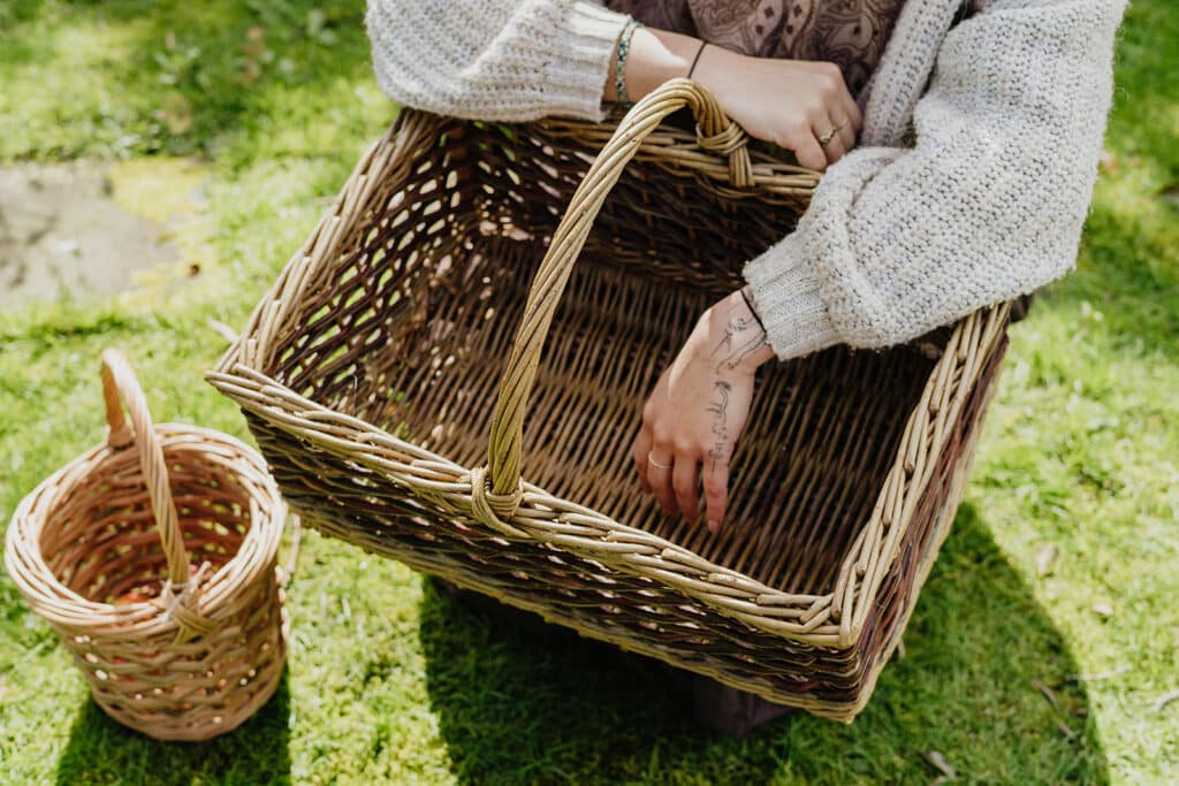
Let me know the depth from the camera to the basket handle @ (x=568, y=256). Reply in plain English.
It's about 1.0 m away.
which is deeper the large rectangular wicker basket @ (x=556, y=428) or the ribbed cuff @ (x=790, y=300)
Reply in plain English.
The more distant is the large rectangular wicker basket.
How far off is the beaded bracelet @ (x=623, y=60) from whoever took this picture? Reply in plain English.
That's 1.2 m.
